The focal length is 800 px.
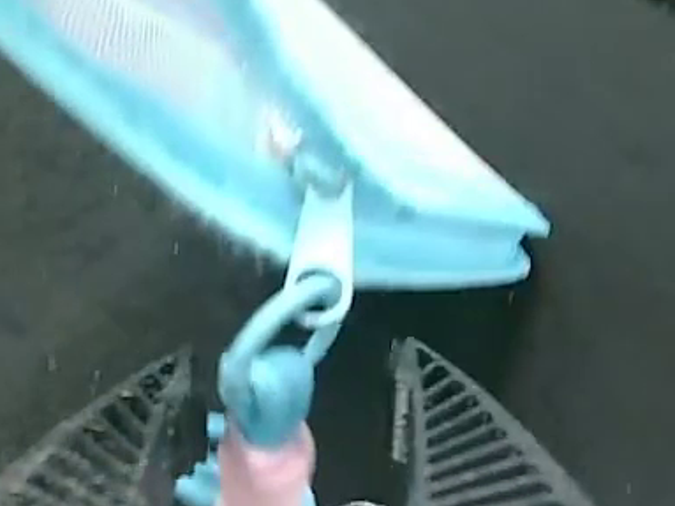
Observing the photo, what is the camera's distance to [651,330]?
0.28 m

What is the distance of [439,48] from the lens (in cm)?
34.9

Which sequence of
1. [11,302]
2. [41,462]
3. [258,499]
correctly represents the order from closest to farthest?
[41,462] < [258,499] < [11,302]

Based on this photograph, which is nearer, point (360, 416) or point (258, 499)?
point (258, 499)

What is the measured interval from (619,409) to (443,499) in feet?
0.59

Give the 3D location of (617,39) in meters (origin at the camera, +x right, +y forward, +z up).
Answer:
(0.128, 0.379, 0.098)

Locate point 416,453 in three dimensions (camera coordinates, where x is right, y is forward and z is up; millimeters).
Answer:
(10, 106, -26)

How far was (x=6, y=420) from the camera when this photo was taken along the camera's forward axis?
21.6cm

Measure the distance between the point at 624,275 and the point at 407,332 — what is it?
0.09 metres

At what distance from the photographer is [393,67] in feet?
1.10

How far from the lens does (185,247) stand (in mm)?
261

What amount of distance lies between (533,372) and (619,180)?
0.332ft

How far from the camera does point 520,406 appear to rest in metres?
0.25

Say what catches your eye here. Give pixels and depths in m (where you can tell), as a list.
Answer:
- zipper slider (309, 161)
- pink tag (258, 480): 0.125 m

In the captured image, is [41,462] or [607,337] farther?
[607,337]

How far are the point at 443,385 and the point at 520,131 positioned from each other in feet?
0.74

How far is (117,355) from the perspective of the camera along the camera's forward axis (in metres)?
0.23

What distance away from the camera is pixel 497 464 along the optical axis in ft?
0.34
